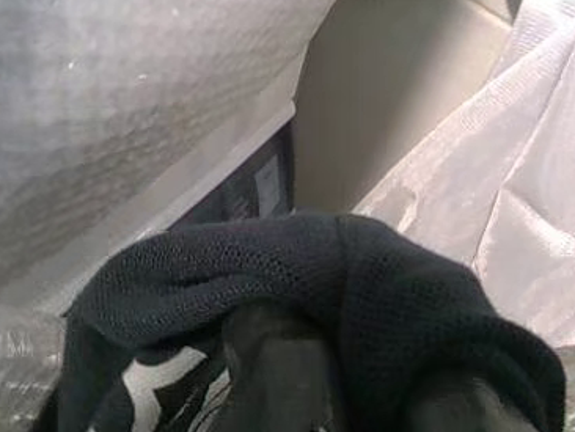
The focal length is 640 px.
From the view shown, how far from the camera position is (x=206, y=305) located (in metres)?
0.09

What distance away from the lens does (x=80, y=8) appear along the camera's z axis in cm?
12.9

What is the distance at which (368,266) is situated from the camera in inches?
3.29

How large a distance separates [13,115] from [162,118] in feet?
0.22

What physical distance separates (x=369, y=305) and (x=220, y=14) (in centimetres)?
12.4

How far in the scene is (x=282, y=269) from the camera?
0.285ft

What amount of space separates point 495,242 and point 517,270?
21 mm

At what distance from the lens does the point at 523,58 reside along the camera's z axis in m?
0.35

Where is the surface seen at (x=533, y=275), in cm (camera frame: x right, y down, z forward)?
(14.2, 3.5, 36.6)

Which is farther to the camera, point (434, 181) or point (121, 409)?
point (434, 181)

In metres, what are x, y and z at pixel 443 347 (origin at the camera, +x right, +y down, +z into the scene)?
(0.018, 0.015, 0.071)

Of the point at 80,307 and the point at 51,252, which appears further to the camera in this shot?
the point at 51,252

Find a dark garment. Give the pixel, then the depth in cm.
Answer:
(300, 286), 8.5 cm

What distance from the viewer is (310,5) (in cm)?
25.6

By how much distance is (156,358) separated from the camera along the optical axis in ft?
0.32

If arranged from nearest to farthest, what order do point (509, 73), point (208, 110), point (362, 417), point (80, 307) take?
point (362, 417), point (80, 307), point (208, 110), point (509, 73)

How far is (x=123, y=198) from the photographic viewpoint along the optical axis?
24.8cm

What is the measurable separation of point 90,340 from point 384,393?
5.3 centimetres
